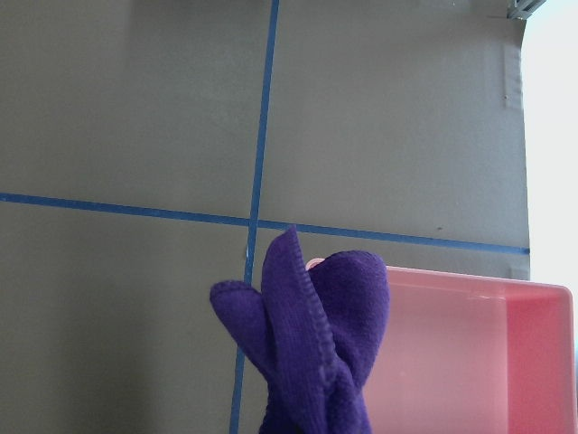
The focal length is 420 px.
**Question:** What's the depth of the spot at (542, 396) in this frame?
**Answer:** 50.1 cm

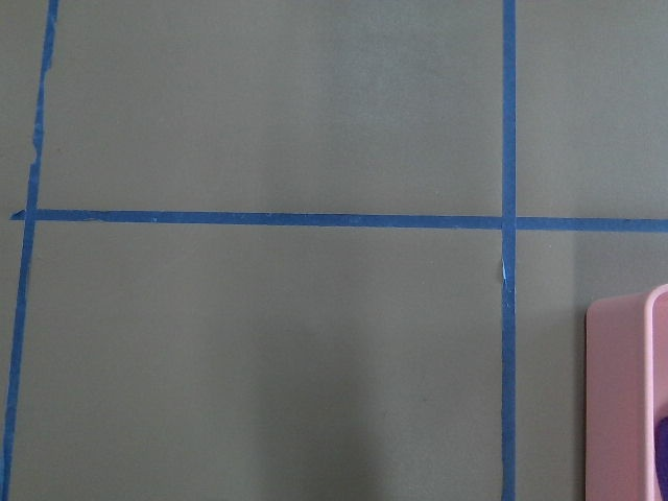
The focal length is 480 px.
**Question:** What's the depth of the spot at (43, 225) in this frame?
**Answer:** 41.6 cm

